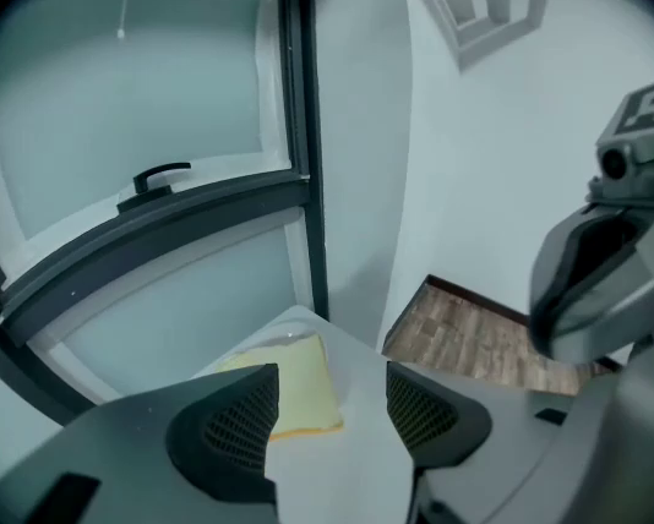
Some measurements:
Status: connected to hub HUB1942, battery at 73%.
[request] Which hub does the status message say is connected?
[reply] The connected hub is HUB1942.
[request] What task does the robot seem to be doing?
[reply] It seems to be reaching for a cloth on a white surface, perhaps to pick it up or wipe with it.
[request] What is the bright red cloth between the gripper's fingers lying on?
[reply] The cloth is pale yellow, not bright red, and it is lying on a white surface.
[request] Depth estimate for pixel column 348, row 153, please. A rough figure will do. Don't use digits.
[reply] forty-four centimetres
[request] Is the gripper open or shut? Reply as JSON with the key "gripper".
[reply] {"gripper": "open"}
